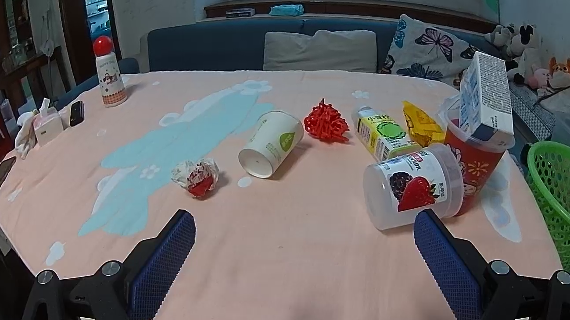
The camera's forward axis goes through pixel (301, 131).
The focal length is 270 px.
[request] Find the crumpled wrapper in the camera frame (x right, y down, z forward) and report its coordinates in centimeters.
[reply] (-12.9, 5.0, 31.1)
[request] Give three numbers, x, y, z, in centimeters: the position of the dark remote relative to the camera, with axes x right, y down, z forward.
[reply] (-61.7, -6.2, 54.9)
[request] Give three numbers, x, y, z, in centimeters: the position of the yellow packet relative to the camera, with axes x right, y down, z forward.
[reply] (16.9, -2.0, 35.5)
[request] Give the position of the red-capped bottle in the camera frame (x right, y down, z forward), in centimeters.
[reply] (-50.4, -15.2, 55.8)
